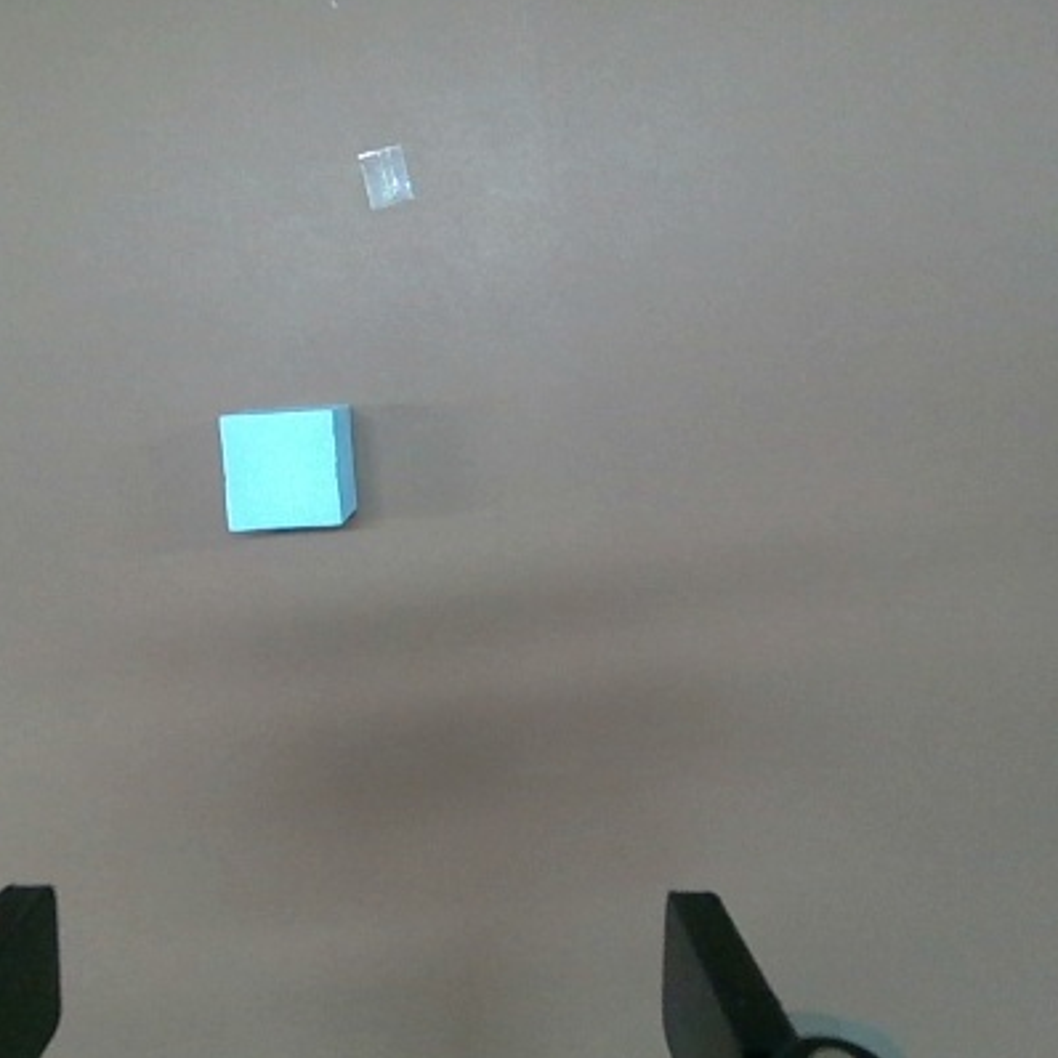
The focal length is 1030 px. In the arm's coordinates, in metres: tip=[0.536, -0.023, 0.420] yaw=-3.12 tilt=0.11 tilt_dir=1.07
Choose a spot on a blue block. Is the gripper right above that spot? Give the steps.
Blue block: pixel (291, 471)
Going straight down, the gripper lands at: (452, 495)
Gap right in the image: about -0.084 m
Gap up in the image: about 0.021 m
Image right, in the arm's axes = (cos(yaw), sin(yaw)) = (cos(-3.12), sin(-3.12)) = (-1.000, -0.022)
Image up, in the arm's axes = (-sin(yaw), cos(yaw)) = (0.022, -1.000)
Move = gap right * image right + gap up * image up = -0.084 * (-1.000, -0.022) + 0.021 * (0.022, -1.000) = (0.084, -0.019) m
New position = tip + move = (0.536, -0.023) + (0.084, -0.019) = (0.620, -0.042) m
Length of the move = sqrt(0.084^2 + (-0.019)^2) = 0.086 m
Lined up (within 0.02 m)? 0.086 >= 0.02, so no
